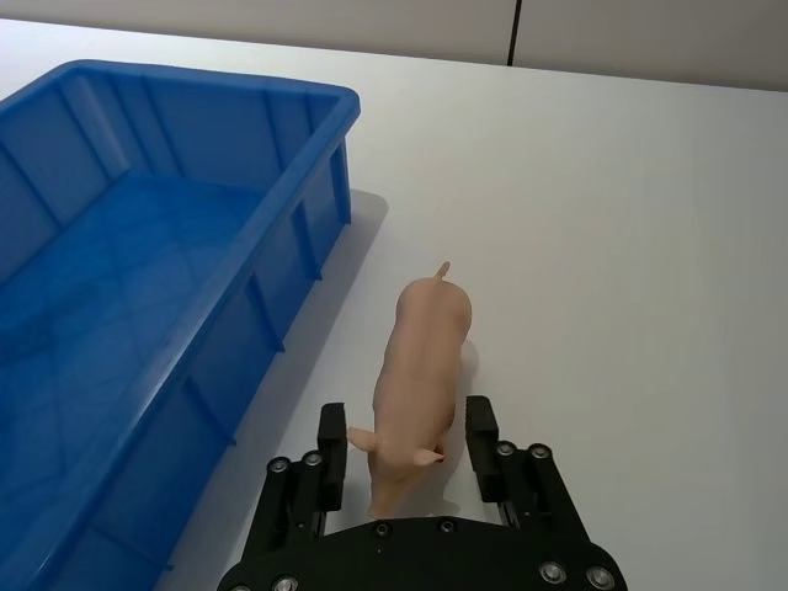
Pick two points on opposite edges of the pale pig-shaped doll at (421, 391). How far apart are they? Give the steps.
Real size ~ 2.7 cm
Edges: (377, 382), (455, 399)
Size in pixels = sqrt((455 - 377)**2 + (399 - 382)**2) = 80 px
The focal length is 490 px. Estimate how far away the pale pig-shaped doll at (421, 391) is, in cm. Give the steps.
Depth = focal length * real size / size in pixels = 490 * 2.7 / 80 = 16.5 cm
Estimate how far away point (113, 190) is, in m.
0.304
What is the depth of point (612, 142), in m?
0.335
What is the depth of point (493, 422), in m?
0.158
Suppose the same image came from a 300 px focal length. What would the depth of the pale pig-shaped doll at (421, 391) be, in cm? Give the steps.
Depth = focal length * real size / size in pixels = 300 * 2.7 / 80 = 10.1 cm
